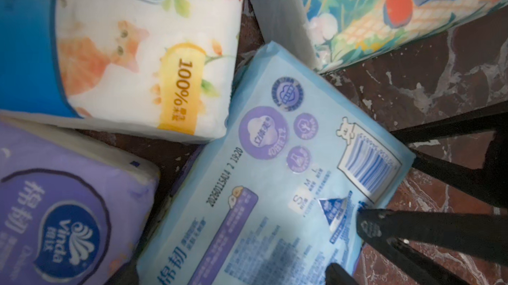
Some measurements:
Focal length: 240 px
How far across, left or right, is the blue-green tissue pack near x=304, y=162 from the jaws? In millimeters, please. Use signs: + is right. 32
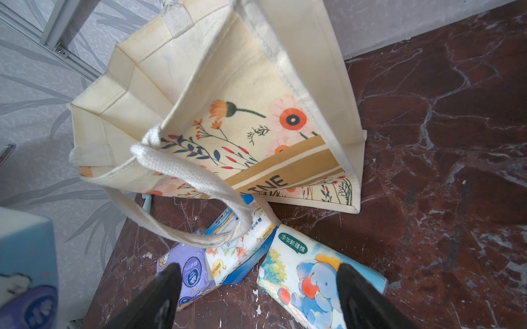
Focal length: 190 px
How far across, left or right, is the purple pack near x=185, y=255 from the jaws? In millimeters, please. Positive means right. -140
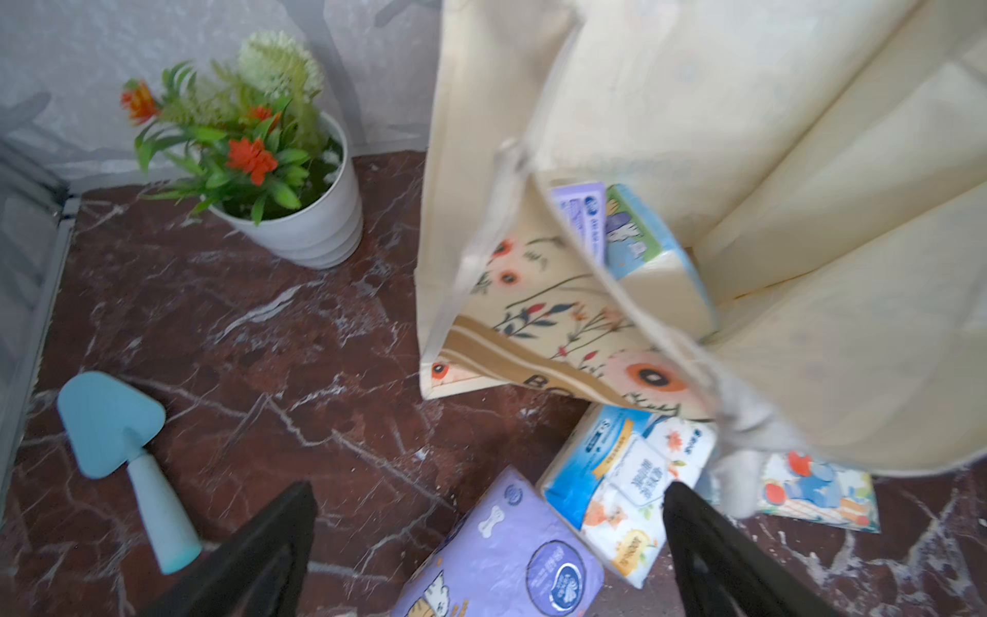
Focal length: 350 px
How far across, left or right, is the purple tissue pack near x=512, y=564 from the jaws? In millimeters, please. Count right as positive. 16
